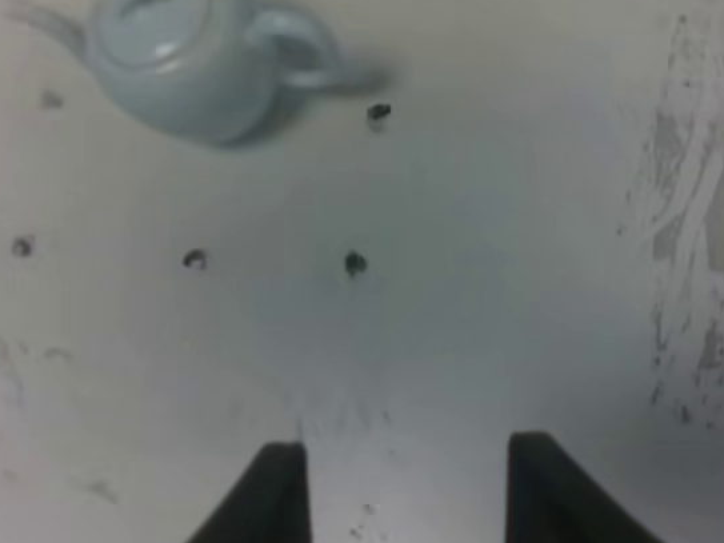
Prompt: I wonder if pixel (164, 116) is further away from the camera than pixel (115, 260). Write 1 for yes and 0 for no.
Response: 0

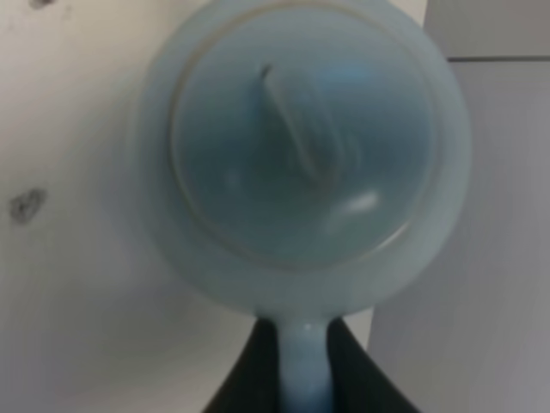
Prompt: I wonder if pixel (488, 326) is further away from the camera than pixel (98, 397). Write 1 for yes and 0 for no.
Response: 1

